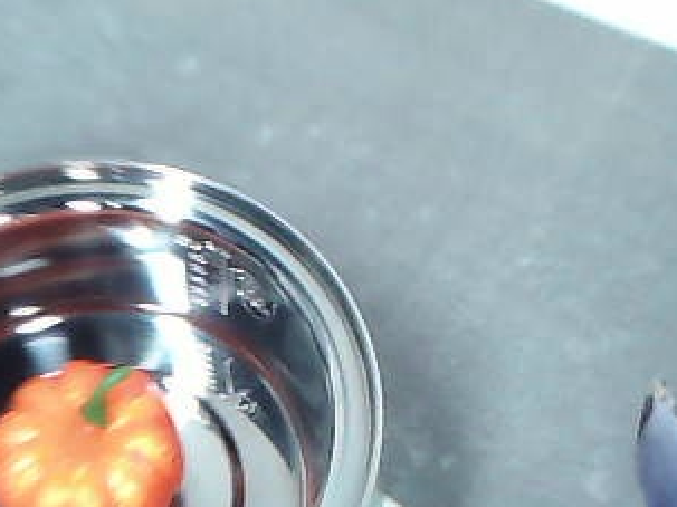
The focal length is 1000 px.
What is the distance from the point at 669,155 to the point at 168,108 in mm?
324

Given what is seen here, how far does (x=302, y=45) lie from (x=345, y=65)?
0.03 m

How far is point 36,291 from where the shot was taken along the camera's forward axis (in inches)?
18.25

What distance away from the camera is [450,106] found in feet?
2.20

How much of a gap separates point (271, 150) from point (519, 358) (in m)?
0.20

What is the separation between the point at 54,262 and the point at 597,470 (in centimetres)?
29.0

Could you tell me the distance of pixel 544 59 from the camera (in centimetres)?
70.3

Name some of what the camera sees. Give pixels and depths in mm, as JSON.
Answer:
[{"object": "pumpkin", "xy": [83, 461], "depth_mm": 397}, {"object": "pot", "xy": [296, 367], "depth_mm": 440}]

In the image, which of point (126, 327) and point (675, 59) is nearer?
point (126, 327)

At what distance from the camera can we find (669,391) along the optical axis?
55.4 cm

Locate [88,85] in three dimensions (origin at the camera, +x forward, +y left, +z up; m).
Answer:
(0.656, 0.165, 0.111)

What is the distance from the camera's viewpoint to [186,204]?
1.397 feet

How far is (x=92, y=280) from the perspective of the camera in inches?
18.39

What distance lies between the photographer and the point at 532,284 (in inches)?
23.20

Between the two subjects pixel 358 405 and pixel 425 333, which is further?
pixel 425 333

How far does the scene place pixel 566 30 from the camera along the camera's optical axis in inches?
28.42

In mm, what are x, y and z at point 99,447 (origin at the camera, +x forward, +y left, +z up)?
(401, 96, -78)
